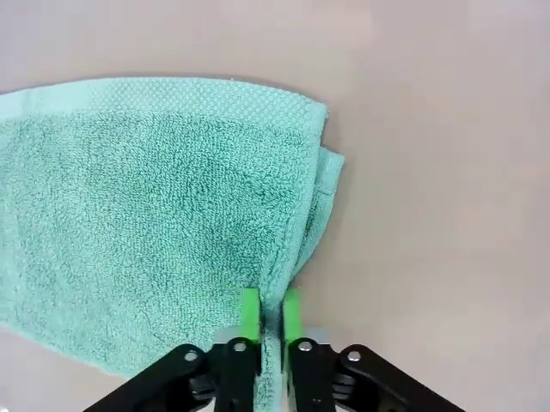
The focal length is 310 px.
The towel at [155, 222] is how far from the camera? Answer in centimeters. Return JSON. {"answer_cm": 14.1}
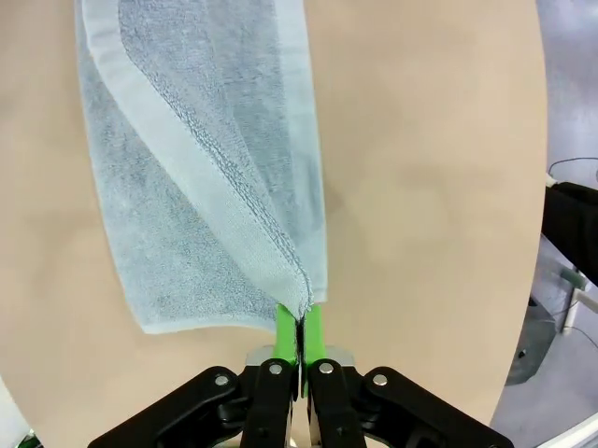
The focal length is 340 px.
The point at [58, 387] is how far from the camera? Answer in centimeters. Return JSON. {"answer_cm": 26.8}
